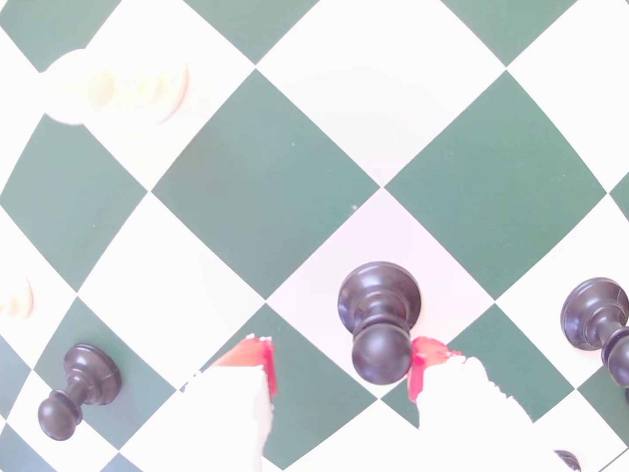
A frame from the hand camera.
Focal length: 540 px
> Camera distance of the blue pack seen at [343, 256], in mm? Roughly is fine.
I can't see the blue pack here.
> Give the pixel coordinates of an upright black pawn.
[378, 317]
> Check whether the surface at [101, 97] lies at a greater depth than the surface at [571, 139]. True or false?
false
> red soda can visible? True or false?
false
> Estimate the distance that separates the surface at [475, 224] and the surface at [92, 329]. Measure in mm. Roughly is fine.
Approximately 101 millimetres.
